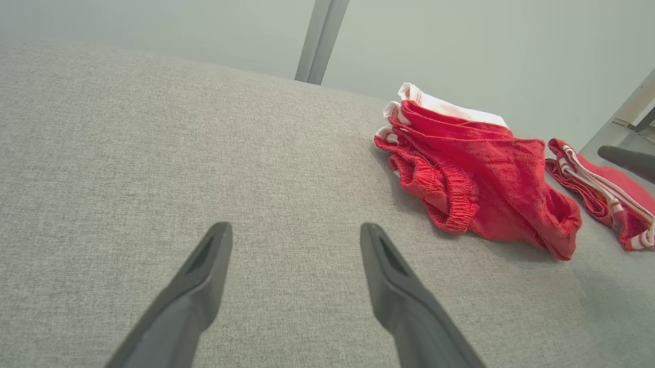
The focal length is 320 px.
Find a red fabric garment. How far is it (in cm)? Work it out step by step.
Pixel: (468, 167)
Edges: (375, 140), (579, 210)
Size in pixels = √((579 − 375)² + (210 − 140)²) = 216 px
Physical size ≈ 18.3 cm
Distance = focal length × physical size ÷ size in pixels = 320 × 18.3 ÷ 216 = 27.1 cm
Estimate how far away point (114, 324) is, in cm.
15.1
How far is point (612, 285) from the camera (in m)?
0.29
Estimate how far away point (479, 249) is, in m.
0.26
